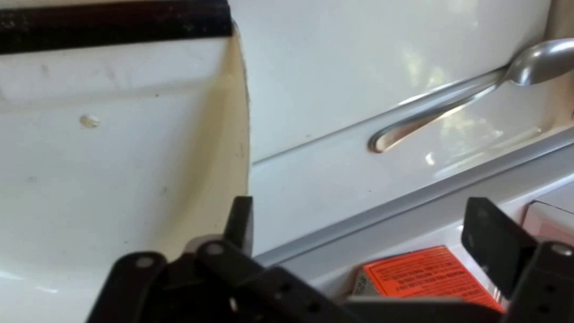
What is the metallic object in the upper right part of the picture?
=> The object in the upper right is a metal spoon.
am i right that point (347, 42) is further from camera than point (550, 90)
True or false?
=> False
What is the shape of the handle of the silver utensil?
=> The handle is long and slender, with a rounded end.
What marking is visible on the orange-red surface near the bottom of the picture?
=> Lines of small dark print.
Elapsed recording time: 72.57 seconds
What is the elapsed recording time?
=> The elapsed recording time is 72.57 seconds.
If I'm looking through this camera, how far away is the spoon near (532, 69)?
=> Approx. 11.3 in
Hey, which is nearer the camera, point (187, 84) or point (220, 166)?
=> Point (187, 84)
